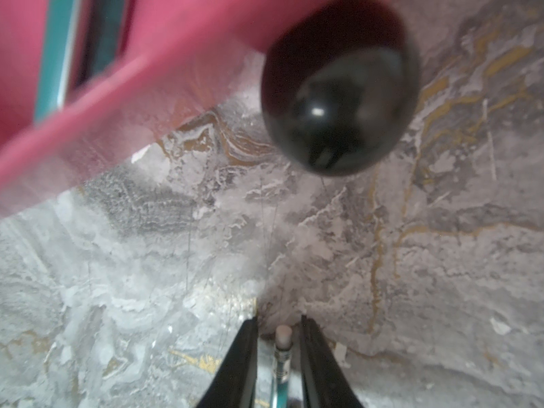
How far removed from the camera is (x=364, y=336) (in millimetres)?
92

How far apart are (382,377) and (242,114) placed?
0.116m

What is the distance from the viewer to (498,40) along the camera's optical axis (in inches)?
2.85

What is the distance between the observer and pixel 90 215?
0.378ft

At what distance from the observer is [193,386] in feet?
0.370

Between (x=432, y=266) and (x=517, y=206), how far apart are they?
0.034 m

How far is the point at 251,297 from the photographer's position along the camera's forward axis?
101 millimetres

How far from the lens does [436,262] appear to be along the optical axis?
3.30 inches

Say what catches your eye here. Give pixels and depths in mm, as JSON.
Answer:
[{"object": "teal pencil", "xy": [282, 356], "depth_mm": 100}]

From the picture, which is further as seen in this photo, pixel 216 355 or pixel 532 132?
pixel 216 355

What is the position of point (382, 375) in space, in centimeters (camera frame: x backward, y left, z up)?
(-9.2, -4.5, -6.5)

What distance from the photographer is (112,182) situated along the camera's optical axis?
0.110 meters

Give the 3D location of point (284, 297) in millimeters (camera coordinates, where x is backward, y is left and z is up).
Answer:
(-98, -6, -37)

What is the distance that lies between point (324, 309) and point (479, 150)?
80 mm

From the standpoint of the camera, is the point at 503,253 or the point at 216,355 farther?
the point at 216,355

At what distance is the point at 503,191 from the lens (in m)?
0.077

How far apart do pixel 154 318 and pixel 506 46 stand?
0.568 feet

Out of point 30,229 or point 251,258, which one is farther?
point 30,229
